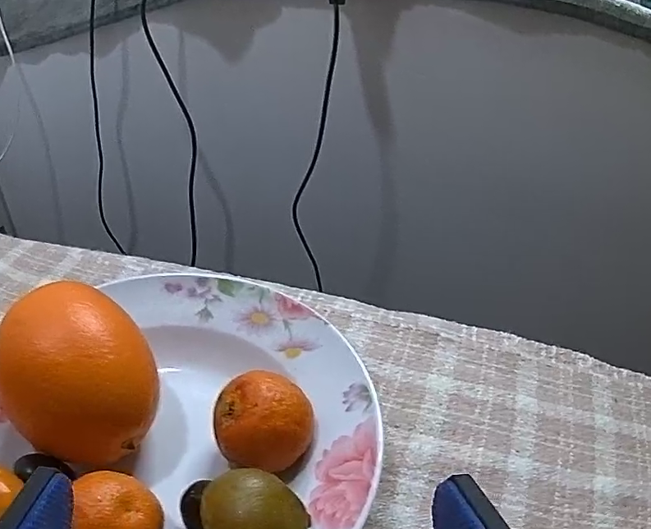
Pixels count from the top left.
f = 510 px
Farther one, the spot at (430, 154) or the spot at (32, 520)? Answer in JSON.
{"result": "spot at (430, 154)"}

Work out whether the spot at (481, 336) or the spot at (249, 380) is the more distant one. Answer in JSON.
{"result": "spot at (481, 336)"}

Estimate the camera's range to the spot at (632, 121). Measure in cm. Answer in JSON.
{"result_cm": 33.6}

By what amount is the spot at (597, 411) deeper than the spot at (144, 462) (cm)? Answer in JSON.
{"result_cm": 4.4}

